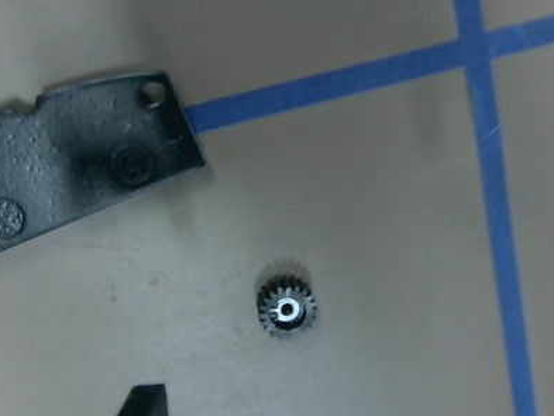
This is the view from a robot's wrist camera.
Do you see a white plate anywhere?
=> No.
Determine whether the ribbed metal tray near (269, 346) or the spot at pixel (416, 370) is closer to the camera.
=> Not in this picture.
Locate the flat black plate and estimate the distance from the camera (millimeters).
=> (57, 165), 219 millimeters
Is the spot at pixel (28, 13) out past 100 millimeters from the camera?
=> Yes.
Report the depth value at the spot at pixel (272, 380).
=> 269 millimeters.
